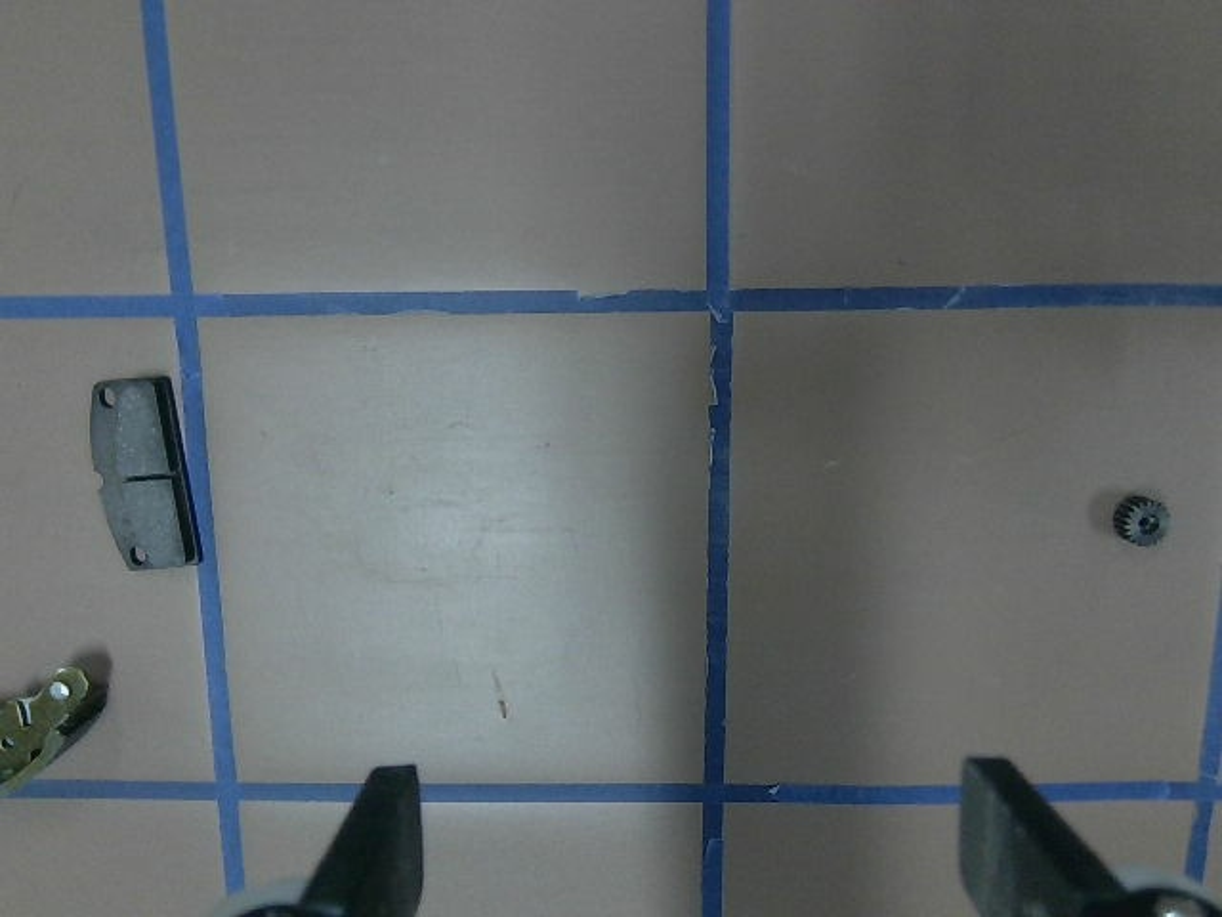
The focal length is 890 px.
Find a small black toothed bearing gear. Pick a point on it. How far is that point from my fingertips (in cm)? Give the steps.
Where the fingertips would meet: pixel (684, 779), depth ≈ 16.0 cm
Small black toothed bearing gear: pixel (1138, 520), depth ≈ 40.4 cm
Forward = object depth - fingertip depth = 40.4 - 16.0 = 24.4 cm
Right of the fingertips ≈ 22.7 cm
Down from the fingertips ≈ -3.1 cm
Total distance = √(forward² + right² + down²) = √(24.4² + 22.7² + (-3.1)²) = 33.5 cm
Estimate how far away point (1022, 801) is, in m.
0.127
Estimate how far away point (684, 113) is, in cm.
38.0
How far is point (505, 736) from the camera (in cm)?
43.5
